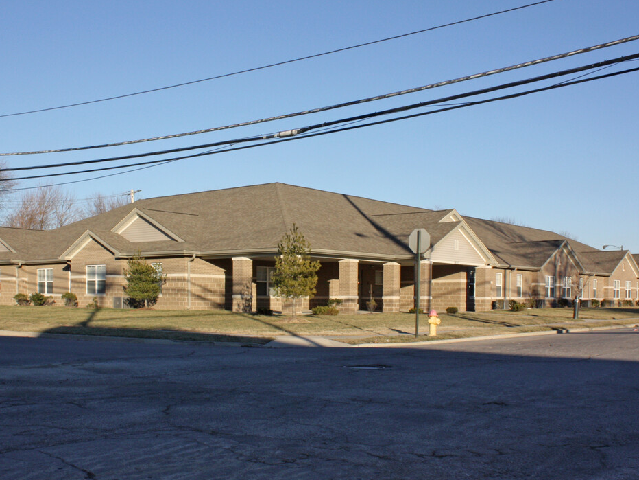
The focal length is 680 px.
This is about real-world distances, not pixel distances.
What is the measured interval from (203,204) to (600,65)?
30910mm

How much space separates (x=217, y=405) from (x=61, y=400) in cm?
231

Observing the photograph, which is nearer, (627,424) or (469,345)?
(627,424)

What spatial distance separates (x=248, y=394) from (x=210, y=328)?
1283cm

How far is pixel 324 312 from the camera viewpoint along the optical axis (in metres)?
30.5

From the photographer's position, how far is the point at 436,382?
1156 cm

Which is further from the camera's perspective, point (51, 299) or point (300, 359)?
point (51, 299)

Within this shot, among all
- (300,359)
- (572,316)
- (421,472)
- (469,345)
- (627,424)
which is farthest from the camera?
(572,316)

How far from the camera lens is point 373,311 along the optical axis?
3788 centimetres

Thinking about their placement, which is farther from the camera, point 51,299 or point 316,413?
point 51,299

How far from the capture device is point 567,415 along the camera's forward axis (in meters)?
8.83

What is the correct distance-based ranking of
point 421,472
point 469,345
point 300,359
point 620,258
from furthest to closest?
point 620,258
point 469,345
point 300,359
point 421,472

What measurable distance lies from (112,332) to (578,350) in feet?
45.1

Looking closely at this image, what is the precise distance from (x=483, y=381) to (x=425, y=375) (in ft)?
3.68

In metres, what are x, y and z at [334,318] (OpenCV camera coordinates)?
(0.61, 3.26, 28.51)

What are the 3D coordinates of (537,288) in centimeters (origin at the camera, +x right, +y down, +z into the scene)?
(1563, 345, 4927)

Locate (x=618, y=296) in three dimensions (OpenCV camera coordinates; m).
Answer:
(27.41, 5.15, 62.97)

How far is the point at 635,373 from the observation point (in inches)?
510

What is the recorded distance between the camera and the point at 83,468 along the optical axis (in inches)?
238

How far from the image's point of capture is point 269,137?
18.4 m

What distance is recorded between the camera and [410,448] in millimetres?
6945

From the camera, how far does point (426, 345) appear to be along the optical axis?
19.6 metres

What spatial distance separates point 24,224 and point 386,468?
75.7m
